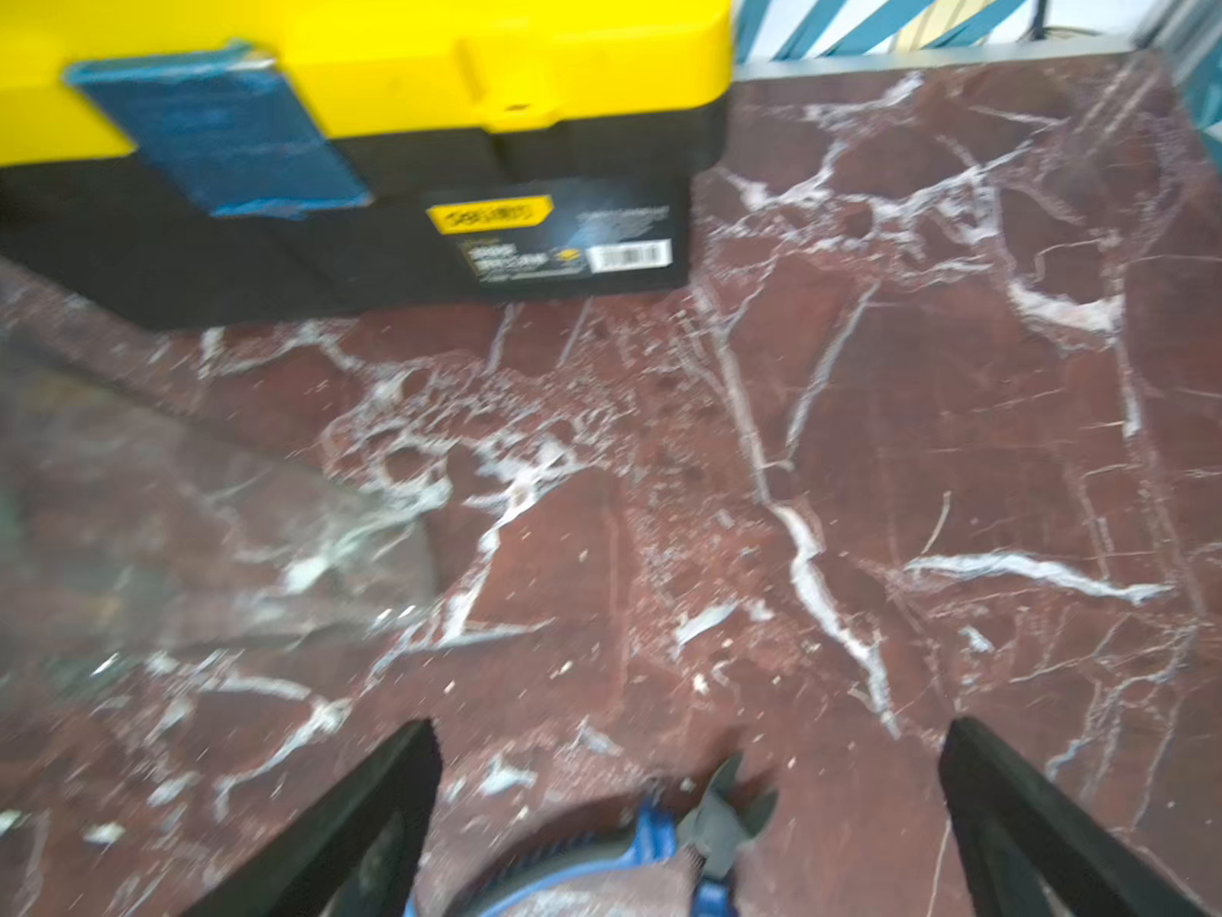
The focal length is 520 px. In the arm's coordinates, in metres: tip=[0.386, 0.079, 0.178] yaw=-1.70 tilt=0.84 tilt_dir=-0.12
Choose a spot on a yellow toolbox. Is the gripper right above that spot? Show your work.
Yellow toolbox: pixel (238, 160)
Going straight down, the gripper lands at: (691, 700)
Gap right in the picture ≈ -0.168 m
Gap up in the picture ≈ 0.174 m
Picture right, in the arm's axes = (cos(yaw), sin(yaw)) = (cos(-1.70), sin(-1.70)) = (-0.129, -0.992)
Picture up, in the arm's axes = (-sin(yaw), cos(yaw)) = (0.992, -0.129)
Move = gap right × picture right + gap up × picture up = -0.168 × (-0.129, -0.992) + 0.174 × (0.992, -0.129) = (0.194, 0.144) m
Target = tip + move = (0.386, 0.079) + (0.194, 0.144) = (0.580, 0.223) m
Distance to move = √(0.194² + 0.144²) = 0.242 m
Lined up (within 0.02 m)? 0.242 ≥ 0.02, so no
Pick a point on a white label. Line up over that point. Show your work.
White label: pixel (631, 256)
Going straight down, the gripper lands at: (691, 700)
Gap right in the picture ≈ -0.034 m
Gap up in the picture ≈ 0.204 m
Picture right, in the arm's axes = (cos(yaw), sin(yaw)) = (cos(-1.70), sin(-1.70)) = (-0.129, -0.992)
Picture up, in the arm's axes = (-sin(yaw), cos(yaw)) = (0.992, -0.129)
Move = gap right × picture right + gap up × picture up = -0.034 × (-0.129, -0.992) + 0.204 × (0.992, -0.129) = (0.207, 0.007) m
Target = tip + move = (0.386, 0.079) + (0.207, 0.007) = (0.593, 0.086) m
Distance to move = √(0.207² + 0.007²) = 0.207 m
Lined up before the move (within 0.02 m)? 0.207 ≥ 0.02, so no
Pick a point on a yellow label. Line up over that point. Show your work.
Yellow label: pixel (513, 212)
Going straight down, the gripper lands at: (691, 700)
Gap right in the picture ≈ -0.084 m
Gap up in the picture ≈ 0.198 m
Picture right, in the arm's axes = (cos(yaw), sin(yaw)) = (cos(-1.70), sin(-1.70)) = (-0.129, -0.992)
Picture up, in the arm's axes = (-sin(yaw), cos(yaw)) = (0.992, -0.129)
Move = gap right × picture right + gap up × picture up = -0.084 × (-0.129, -0.992) + 0.198 × (0.992, -0.129) = (0.207, 0.058) m
Target = tip + move = (0.386, 0.079) + (0.207, 0.058) = (0.593, 0.137) m
Distance to move = √(0.207² + 0.058²) = 0.215 m
Lined up before the move (within 0.02 m)? 0.215 ≥ 0.02, so no
